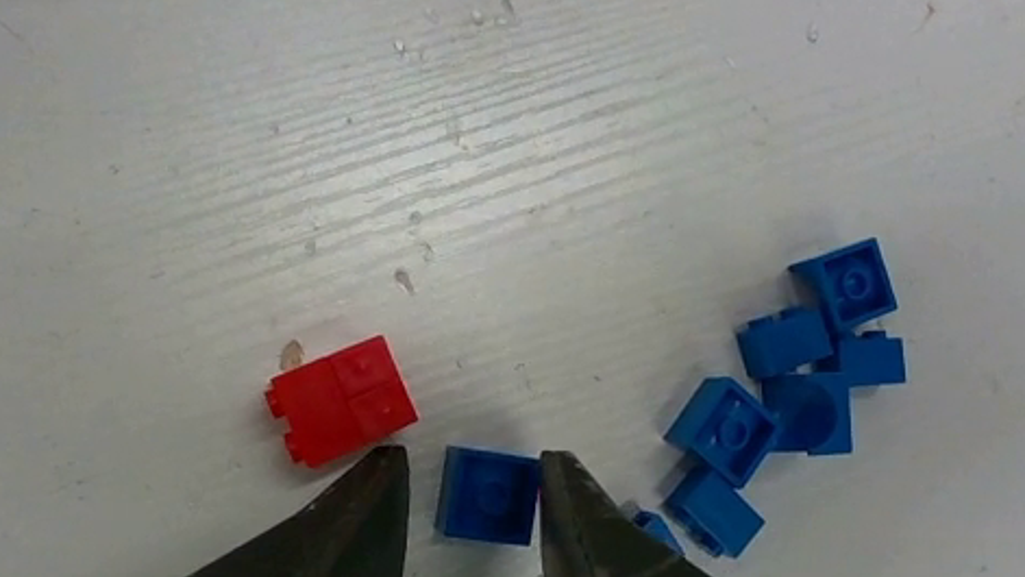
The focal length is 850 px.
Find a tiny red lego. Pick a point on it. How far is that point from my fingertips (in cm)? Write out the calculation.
Where the fingertips would meet: pixel (483, 469), depth ≈ 14.9 cm
Tiny red lego: pixel (344, 401), depth ≈ 13.8 cm
Forward = object depth − fingertip depth = 13.8 − 14.9 = -1.1 cm
Right of the fingertips ≈ -2.2 cm
Down from the fingertips ≈ -1.2 cm
Distance = √(forward² + right² + down²) = √((-1.1)² + (-2.2)² + (-1.2)²) = 2.7 cm
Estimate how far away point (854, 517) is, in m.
0.180
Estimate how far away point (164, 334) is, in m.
0.145
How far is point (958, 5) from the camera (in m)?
0.195
